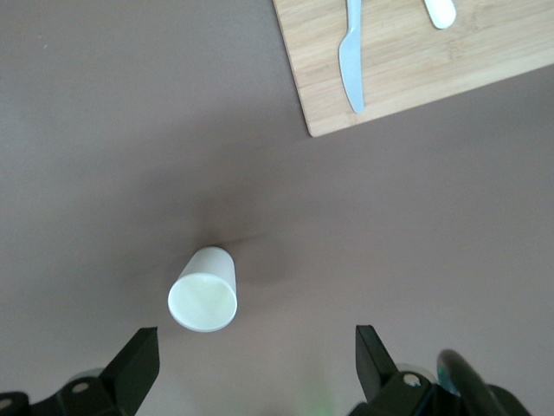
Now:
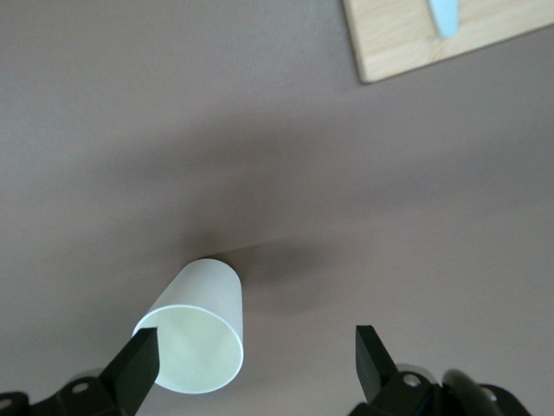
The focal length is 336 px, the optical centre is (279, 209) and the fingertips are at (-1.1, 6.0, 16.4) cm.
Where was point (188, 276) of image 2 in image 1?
[199, 258]
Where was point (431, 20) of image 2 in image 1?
[348, 102]
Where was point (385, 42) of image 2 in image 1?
[322, 114]
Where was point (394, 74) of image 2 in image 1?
[329, 132]
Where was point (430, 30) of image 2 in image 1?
[348, 108]
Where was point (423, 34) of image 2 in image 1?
[344, 110]
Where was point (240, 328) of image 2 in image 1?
[234, 290]
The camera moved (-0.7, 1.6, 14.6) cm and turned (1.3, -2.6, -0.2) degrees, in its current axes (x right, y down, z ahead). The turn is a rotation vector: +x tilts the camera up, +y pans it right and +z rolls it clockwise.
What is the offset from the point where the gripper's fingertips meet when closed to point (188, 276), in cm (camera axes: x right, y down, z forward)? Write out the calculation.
In image 1: (199, 258)
Lens distortion: small
With the camera's turn undone = (199, 258) rotated by (-1.3, 2.6, 0.2) degrees = (215, 265)
Parallax in x = 215 - 188 = 27 px
Pixels from centre = 215 - 279 = -64 px
Depth = (focal length * move right - pixels from centre * move ahead) / parallax = (336 * (-0.7) - (-64) * 14.6) / 27 = (-235.2 - (-934.4)) / 27 = 699.2 / 27 = 25.9 cm
Right of the camera = (x - centre x) * depth / focal length = (188 - 279) * 25.9 / 336 = -7.0 cm
Down from the camera = (y - centre y) * depth / focal length = (276 - 209) * 25.9 / 336 = 5.2 cm
Offset = (right, down, depth) - fingertips = (-7.0, 5.2, 25.9) - (-1.1, 6.0, 16.4) = (-5.9, -0.8, 9.5) cm
Between the fingers? no
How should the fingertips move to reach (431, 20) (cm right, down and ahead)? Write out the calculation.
In image 1: (348, 102)
Lens distortion: small
With the camera's turn undone = (348, 102) rotated by (-1.3, 2.6, 0.2) degrees = (364, 110)
Parallax in y = 110 - 20 = 90 px
Pixels from centre = 110 - 209 = -99 px
Depth = (focal length * move down - pixels from centre * move ahead) / parallax = (336 * 1.6 - (-99) * 14.6) / 90 = (537.6 - (-1445.4)) / 90 = 1983 / 90 = 22.0 cm
Right of the camera ~ 10.2 cm
Down from the camera ~ -12.5 cm
Offset = (right, down, depth) - fingertips = (10.2, -12.5, 22.0) - (-1.1, 6.0, 16.4) = (11.3, -18.5, 5.6) cm
Between the fingers? no
